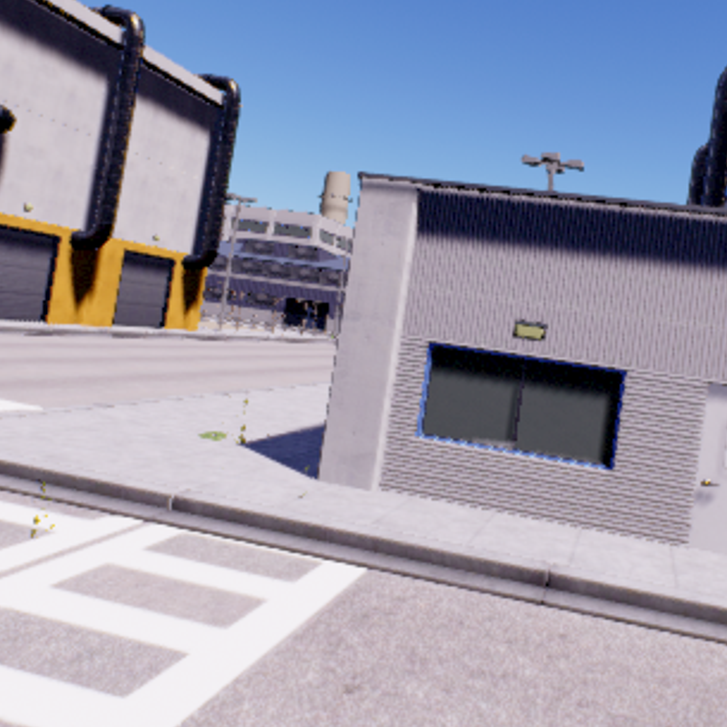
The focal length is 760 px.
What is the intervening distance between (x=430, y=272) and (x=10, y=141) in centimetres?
3175

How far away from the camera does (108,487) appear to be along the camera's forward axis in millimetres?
11086

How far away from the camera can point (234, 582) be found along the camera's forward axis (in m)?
8.55

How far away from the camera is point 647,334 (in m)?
10.9

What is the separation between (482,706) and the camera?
6316mm

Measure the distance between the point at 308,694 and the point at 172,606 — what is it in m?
2.03

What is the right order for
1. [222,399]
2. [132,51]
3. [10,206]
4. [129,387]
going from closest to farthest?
1. [222,399]
2. [129,387]
3. [10,206]
4. [132,51]

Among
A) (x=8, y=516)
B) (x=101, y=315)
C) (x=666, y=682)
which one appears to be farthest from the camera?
(x=101, y=315)

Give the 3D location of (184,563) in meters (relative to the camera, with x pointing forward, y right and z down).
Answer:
(9.00, -1.86, 2.13)

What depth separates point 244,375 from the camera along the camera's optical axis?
3051 cm

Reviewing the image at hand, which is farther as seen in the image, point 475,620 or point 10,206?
point 10,206

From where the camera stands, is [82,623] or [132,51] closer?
[82,623]

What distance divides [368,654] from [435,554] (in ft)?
8.44

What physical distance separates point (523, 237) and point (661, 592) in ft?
18.1

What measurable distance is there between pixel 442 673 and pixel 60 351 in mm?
26838

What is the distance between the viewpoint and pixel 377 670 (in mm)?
6801

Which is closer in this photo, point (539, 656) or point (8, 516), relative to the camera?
point (539, 656)

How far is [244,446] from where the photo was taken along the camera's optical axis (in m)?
14.7

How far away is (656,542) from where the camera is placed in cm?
1092

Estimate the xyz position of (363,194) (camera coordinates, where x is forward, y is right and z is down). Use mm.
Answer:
(12207, 69, -2760)

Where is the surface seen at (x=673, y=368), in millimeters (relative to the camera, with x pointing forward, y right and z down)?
(10792, 4628, 59)

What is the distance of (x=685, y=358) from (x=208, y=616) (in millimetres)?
7275

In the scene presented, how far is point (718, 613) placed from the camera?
8384mm
